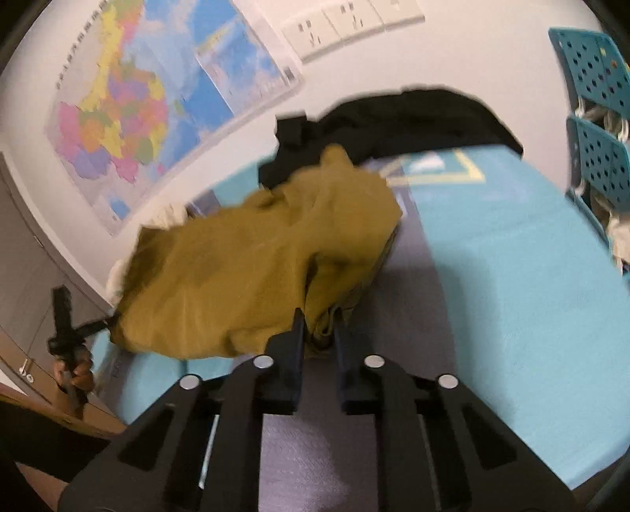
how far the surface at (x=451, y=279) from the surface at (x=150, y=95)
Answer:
68.2 cm
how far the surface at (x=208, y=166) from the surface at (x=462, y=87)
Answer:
60.5 cm
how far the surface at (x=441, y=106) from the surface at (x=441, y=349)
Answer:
33.3 cm
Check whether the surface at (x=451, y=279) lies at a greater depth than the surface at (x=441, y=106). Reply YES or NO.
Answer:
NO
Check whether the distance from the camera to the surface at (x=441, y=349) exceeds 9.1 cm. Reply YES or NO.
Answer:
YES
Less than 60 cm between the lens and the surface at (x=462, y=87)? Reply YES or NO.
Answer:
YES
